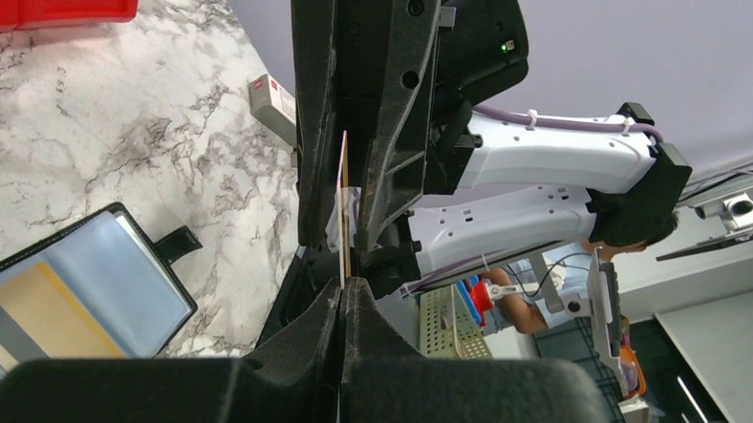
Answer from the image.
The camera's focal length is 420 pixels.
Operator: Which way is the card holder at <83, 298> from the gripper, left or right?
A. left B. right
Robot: A
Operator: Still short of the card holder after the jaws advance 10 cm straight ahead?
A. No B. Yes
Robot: A
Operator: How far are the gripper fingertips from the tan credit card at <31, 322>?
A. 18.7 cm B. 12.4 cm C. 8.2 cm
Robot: A
